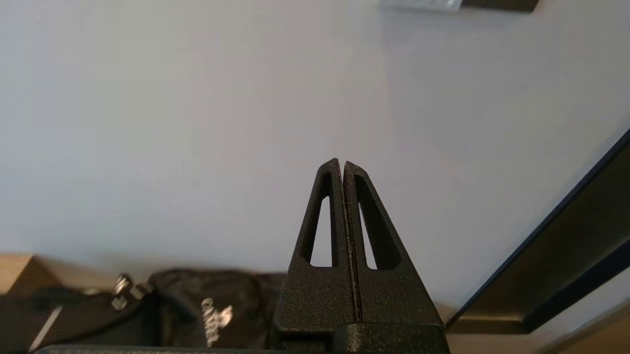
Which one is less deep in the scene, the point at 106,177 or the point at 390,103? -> The point at 390,103
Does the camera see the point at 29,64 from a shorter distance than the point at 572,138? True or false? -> True
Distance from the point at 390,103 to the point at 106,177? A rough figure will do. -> 447 millimeters
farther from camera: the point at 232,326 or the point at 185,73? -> The point at 232,326
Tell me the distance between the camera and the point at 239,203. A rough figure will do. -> 556 millimeters
